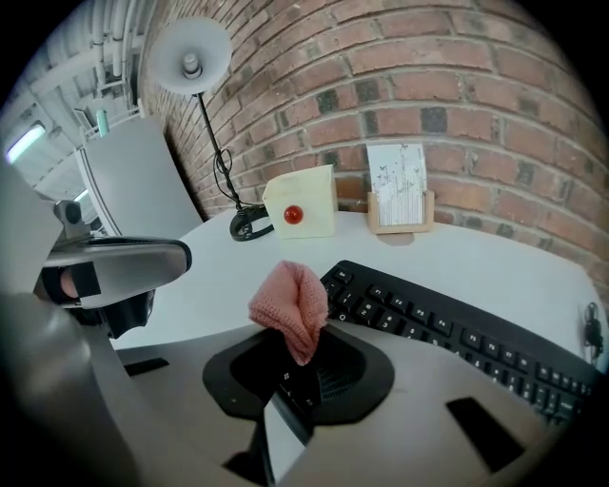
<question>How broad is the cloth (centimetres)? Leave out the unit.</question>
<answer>5.1</answer>
